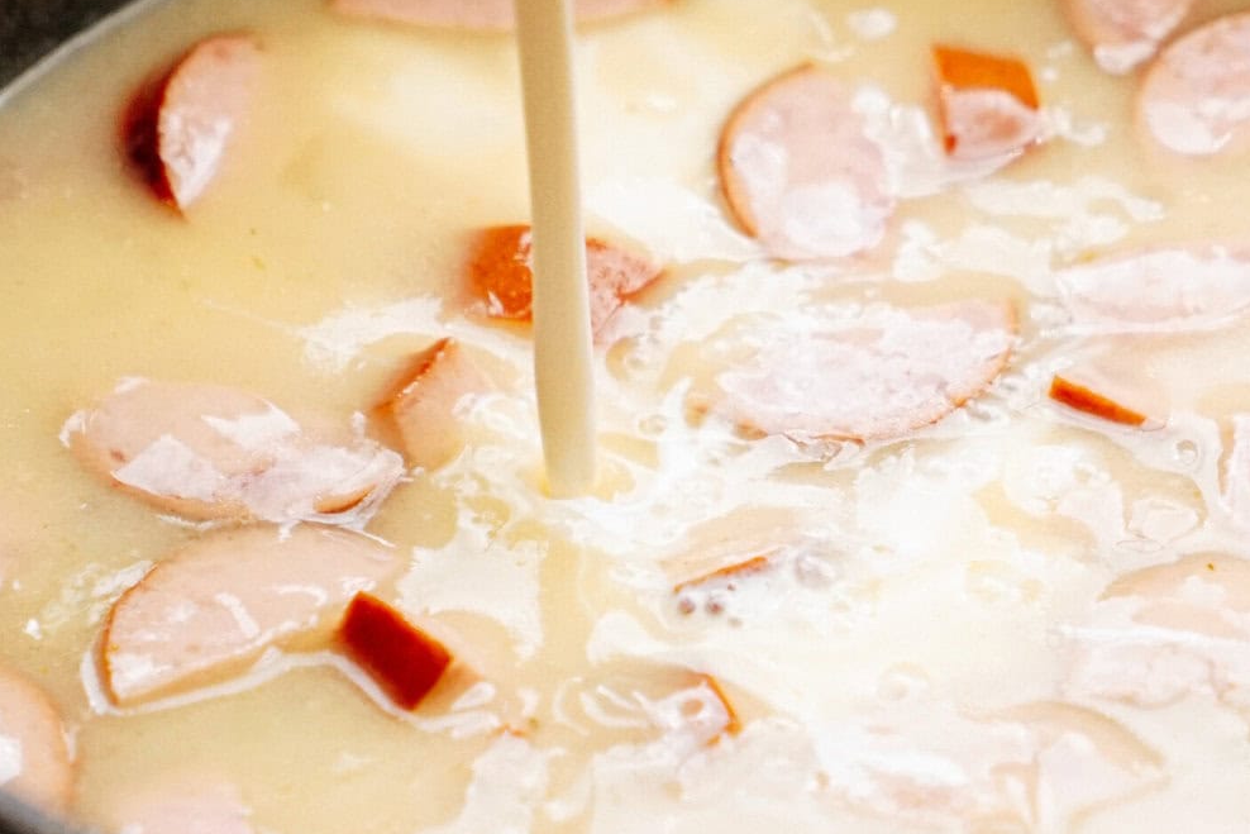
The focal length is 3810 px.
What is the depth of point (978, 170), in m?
0.541
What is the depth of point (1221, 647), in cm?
47.2
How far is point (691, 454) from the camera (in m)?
0.499
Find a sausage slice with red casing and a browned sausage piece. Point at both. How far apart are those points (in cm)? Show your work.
Sausage slice with red casing: pixel (234, 605), depth ≈ 47.4 cm
Browned sausage piece: pixel (225, 454), depth ≈ 49.8 cm
Difference across the image ≈ 2.0 cm
Depth difference = 49.8 − 47.4 = 2.4 cm
Total distance = √(difference across the image² + depth difference²) = √(2.0² + 2.4²) = 3.1 cm
